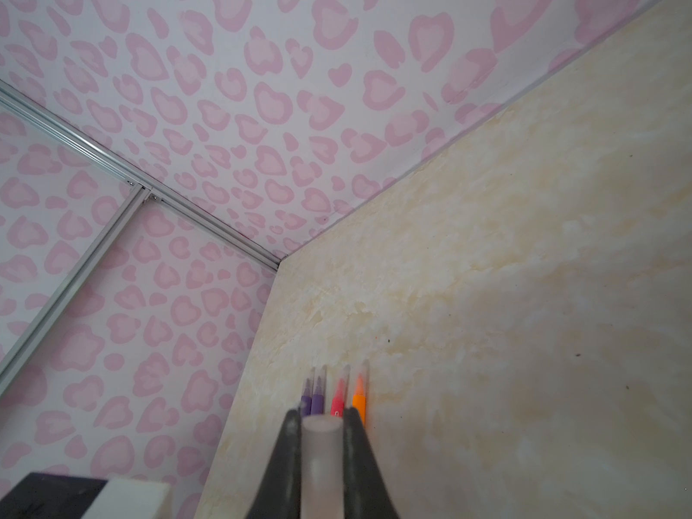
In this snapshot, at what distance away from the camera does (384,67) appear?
1.435 feet

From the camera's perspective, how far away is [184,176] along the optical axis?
2.247ft

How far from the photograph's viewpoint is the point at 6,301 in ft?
1.606

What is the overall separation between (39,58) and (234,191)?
422mm

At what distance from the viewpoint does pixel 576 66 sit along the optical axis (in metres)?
0.358

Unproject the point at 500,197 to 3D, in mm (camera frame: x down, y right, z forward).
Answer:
(-67, 173, 349)

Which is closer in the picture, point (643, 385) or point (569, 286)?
point (643, 385)

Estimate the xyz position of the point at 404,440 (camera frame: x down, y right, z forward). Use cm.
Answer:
(16.6, 5.6, 29.1)

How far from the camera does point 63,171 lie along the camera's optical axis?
60.3cm

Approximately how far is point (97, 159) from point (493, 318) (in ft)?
2.812

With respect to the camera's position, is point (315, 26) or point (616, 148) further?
point (315, 26)

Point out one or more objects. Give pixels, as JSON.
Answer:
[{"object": "clear pen cap", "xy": [321, 453]}]

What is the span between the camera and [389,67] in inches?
17.18

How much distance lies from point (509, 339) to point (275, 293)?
579 mm

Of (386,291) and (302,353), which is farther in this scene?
(302,353)

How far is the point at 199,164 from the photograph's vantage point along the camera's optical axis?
647mm

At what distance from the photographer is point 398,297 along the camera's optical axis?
39.3 cm

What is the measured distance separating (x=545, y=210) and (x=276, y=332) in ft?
1.681
